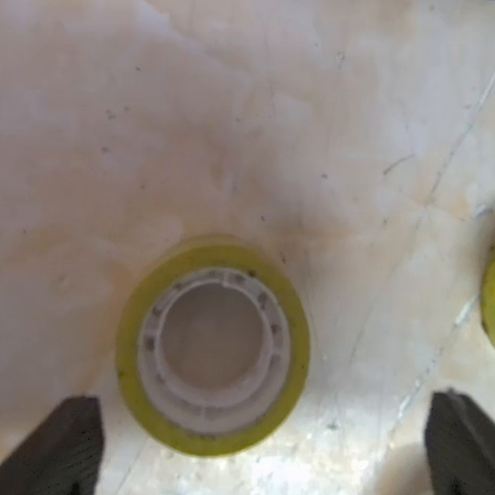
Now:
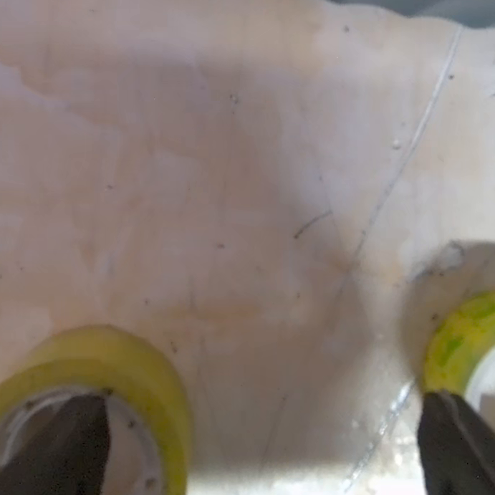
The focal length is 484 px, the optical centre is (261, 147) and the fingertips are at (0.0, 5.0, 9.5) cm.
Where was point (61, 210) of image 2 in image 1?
[197, 135]
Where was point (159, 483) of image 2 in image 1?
[284, 358]
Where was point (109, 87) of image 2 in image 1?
[241, 37]
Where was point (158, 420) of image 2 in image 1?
[290, 302]
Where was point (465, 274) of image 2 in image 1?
out of view
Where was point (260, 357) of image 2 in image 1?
[353, 271]
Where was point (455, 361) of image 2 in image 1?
out of view
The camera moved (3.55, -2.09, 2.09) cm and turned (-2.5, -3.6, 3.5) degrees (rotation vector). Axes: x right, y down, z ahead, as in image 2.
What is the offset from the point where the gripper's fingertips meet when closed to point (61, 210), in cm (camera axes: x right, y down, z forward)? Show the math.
Match in image 1: (197, 135)
Lens distortion: small
With the camera's turn undone = (197, 135) rotated by (2.5, 3.6, -3.5) degrees = (226, 117)
Parallax in x = 226 - 61 = 165 px
Pixels from centre = 226 - 261 = -35 px
Depth = (focal length * move right - pixels from centre * move ahead) / parallax = (484 * 3.55 - (-35) * 2.09) / 165 = (1718.2 - (-73.15)) / 165 = 1791.35 / 165 = 10.9 cm
Right of the camera = (x - centre x) * depth / focal length = (61 - 261) * 10.9 / 484 = -4.5 cm
Down from the camera = (y - centre y) * depth / focal length = (210 - 147) * 10.9 / 484 = 1.4 cm
Offset = (right, down, depth) - fingertips = (-4.5, 1.4, 10.9) - (0.0, 5.0, 9.5) = (-4.5, -3.6, 1.4) cm
If I closed now, would that point be between the fingertips? no
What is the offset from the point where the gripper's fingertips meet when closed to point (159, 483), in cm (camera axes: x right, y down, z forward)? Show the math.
Match in image 1: (284, 358)
Lens distortion: small
With the camera's turn undone = (284, 358) rotated by (2.5, 3.6, -3.5) degrees = (326, 332)
Parallax in x = 326 - 159 = 167 px
Pixels from centre = 326 - 261 = 65 px
Depth = (focal length * move right - pixels from centre * move ahead) / parallax = (484 * 3.55 - 65 * 2.09) / 167 = (1718.2 - 135.85) / 167 = 1582.35 / 167 = 9.5 cm
Right of the camera ~ -2.0 cm
Down from the camera ~ 6.2 cm
Offset = (right, down, depth) - fingertips = (-2.0, 6.2, 9.5) - (0.0, 5.0, 9.5) = (-2.0, 1.2, 0.0) cm
If I closed now, would that point be between the fingertips? maybe
